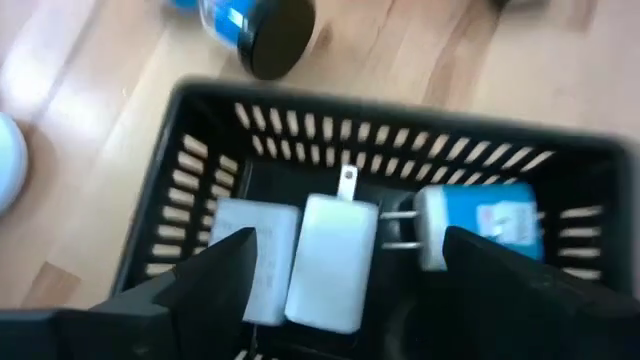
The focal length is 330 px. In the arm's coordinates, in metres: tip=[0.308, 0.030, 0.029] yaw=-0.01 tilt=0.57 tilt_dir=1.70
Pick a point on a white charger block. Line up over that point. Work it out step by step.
White charger block: pixel (330, 276)
Going straight down, the gripper lands at: (352, 240)
Gap right in the image ~ -0.008 m
Gap up in the image ~ -0.012 m
Image right, in the arm's axes = (cos(yaw), sin(yaw)) = (cos(-0.01), sin(-0.01)) = (1.000, -0.010)
Image up, in the arm's axes = (-sin(yaw), cos(yaw)) = (0.010, 1.000)
Move = gap right * image right + gap up * image up = -0.008 * (1.000, -0.010) + (-0.012) * (0.010, 1.000) = (-0.008, -0.012) m
Target = tip + move = (0.308, 0.030) + (-0.008, -0.012) = (0.300, 0.018) m
Distance to move = sqrt((-0.008)**2 + (-0.012)**2) = 0.014 m
Already lined up (within 0.02 m)? 0.014 < 0.02, so yes
